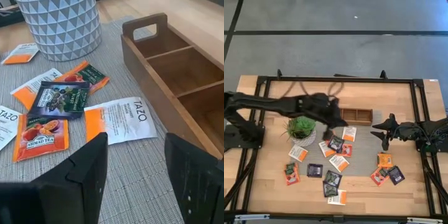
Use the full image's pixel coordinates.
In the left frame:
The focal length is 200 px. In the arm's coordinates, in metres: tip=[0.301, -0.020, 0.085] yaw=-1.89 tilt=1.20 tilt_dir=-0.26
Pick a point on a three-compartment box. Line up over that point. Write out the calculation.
Three-compartment box: at (201, 93)
Going straight down, the gripper lands at: (149, 210)
Gap right in the picture ~ 0.063 m
Gap up in the picture ~ 0.088 m
Picture right, in the arm's axes = (cos(yaw), sin(yaw)) = (cos(-1.89), sin(-1.89)) = (-0.314, -0.949)
Picture up, in the arm's axes = (-sin(yaw), cos(yaw)) = (0.949, -0.314)
Move = gap right * picture right + gap up * picture up = 0.063 * (-0.314, -0.949) + 0.088 * (0.949, -0.314) = (0.064, -0.087) m
Target = tip + move = (0.301, -0.020) + (0.064, -0.087) = (0.365, -0.107) m
Length of the move = sqrt(0.064**2 + (-0.087)**2) = 0.108 m
Already lined up (within 0.02 m)? 0.108 >= 0.02, so no
